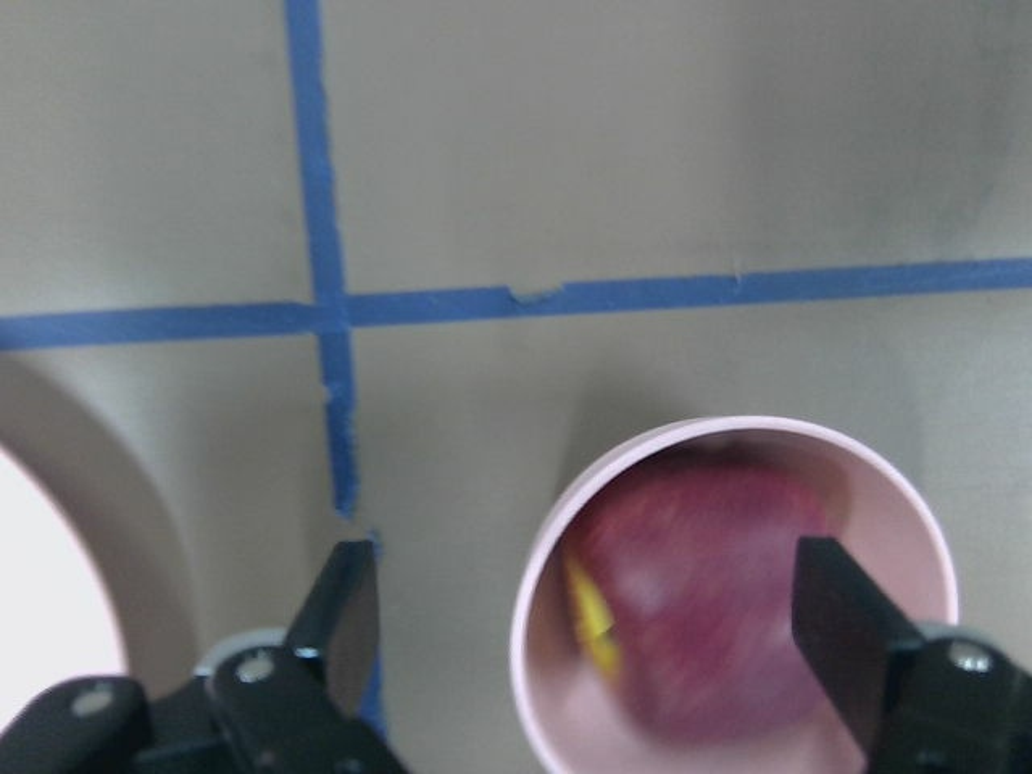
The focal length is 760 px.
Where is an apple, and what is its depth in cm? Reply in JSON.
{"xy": [679, 557], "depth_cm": 19.2}
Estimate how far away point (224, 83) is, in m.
0.211
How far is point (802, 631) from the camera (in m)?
0.145
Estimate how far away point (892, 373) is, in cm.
24.4
